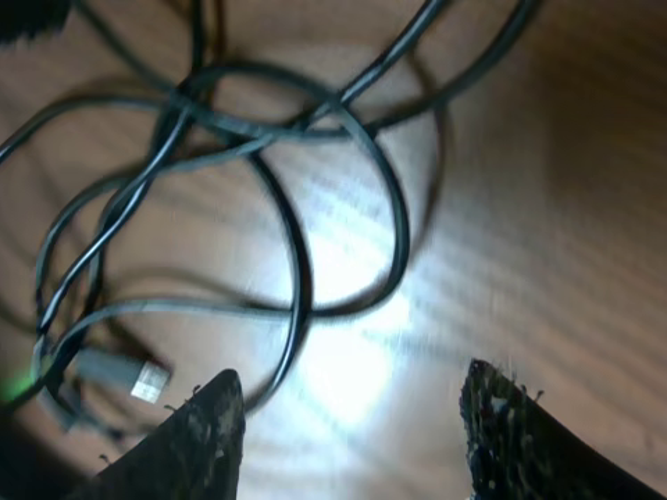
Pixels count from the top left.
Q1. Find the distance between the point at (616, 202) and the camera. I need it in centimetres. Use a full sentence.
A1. In this image, the depth of the point at (616, 202) is roughly 13.2 centimetres.

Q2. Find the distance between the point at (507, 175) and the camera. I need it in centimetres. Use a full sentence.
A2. In this image, the depth of the point at (507, 175) is roughly 13.9 centimetres.

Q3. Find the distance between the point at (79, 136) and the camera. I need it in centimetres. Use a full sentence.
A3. In this image, the depth of the point at (79, 136) is roughly 18.6 centimetres.

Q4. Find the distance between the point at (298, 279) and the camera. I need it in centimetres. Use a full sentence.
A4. In this image, the depth of the point at (298, 279) is roughly 17.3 centimetres.

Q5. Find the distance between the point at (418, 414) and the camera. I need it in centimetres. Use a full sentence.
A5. In this image, the depth of the point at (418, 414) is roughly 17.8 centimetres.

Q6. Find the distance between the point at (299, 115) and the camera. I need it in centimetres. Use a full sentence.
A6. In this image, the depth of the point at (299, 115) is roughly 15.4 centimetres.

